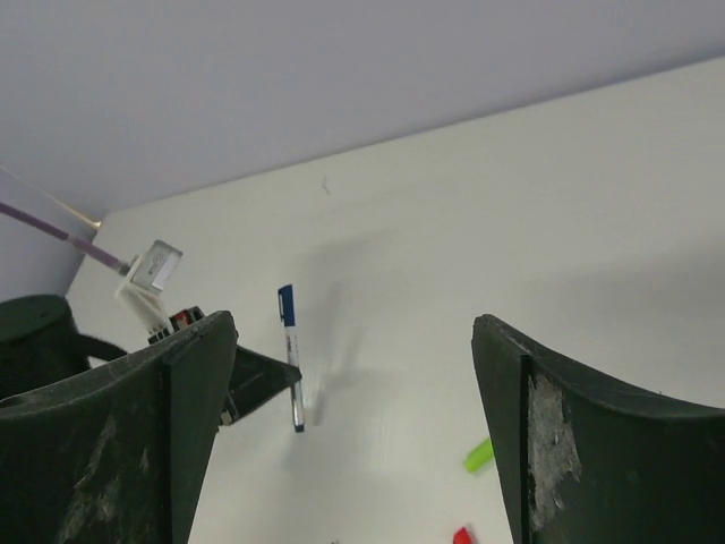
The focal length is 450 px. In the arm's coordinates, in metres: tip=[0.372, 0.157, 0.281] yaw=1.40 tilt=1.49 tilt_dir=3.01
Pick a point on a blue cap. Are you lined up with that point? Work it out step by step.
Blue cap: at (286, 291)
Where the gripper would land if lowered straight down: (506, 465)
Offset right in the picture ≈ -0.174 m
Offset up in the picture ≈ 0.159 m
Picture right, in the arm's axes = (cos(yaw), sin(yaw)) = (cos(1.40), sin(1.40)) = (0.170, 0.985)
Picture up, in the arm's axes = (-sin(yaw), cos(yaw)) = (-0.985, 0.170)
Move = offset right × picture right + offset up × picture up = -0.174 × (0.170, 0.985) + 0.159 × (-0.985, 0.170) = (-0.186, -0.144) m
Target = tip + move = (0.372, 0.157) + (-0.186, -0.144) = (0.186, 0.013) m
Length of the move = √((-0.186)² + (-0.144)²) = 0.235 m
Lined up (within 0.02 m)? 0.235 ≥ 0.02, so no
